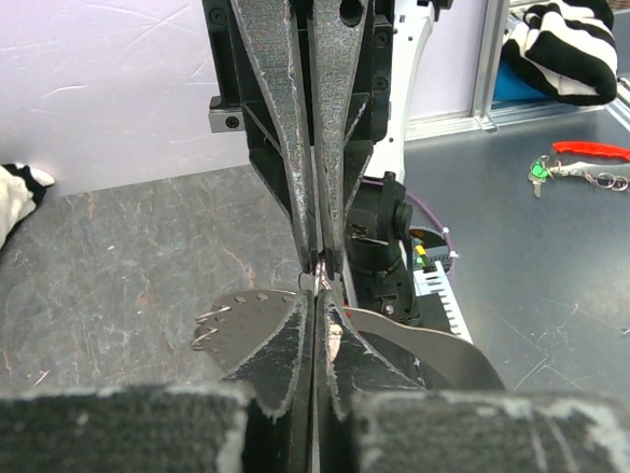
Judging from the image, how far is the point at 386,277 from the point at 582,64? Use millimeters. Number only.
488
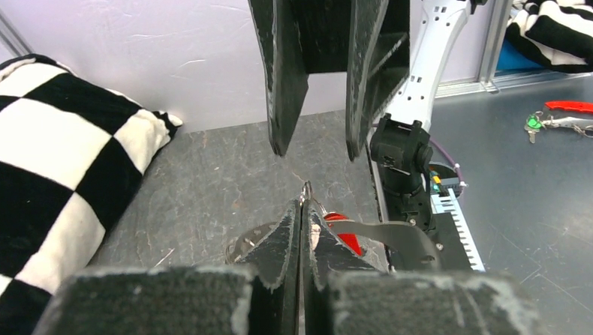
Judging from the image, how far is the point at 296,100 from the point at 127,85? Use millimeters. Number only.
760
